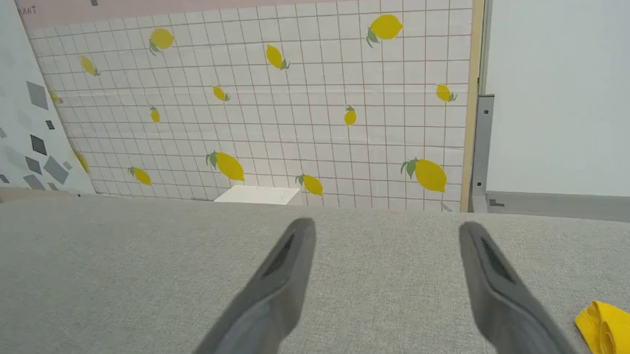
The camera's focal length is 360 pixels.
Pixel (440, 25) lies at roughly 30.2 in from the camera.
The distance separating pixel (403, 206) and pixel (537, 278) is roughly 26.2 in.
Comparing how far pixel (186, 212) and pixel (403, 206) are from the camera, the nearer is pixel (186, 212).
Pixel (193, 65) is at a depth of 40.5 in.
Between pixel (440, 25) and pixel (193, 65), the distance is 25.1 in.
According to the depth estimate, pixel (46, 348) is 12.3 in from the camera.
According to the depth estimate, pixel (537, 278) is 11.7 in from the camera.
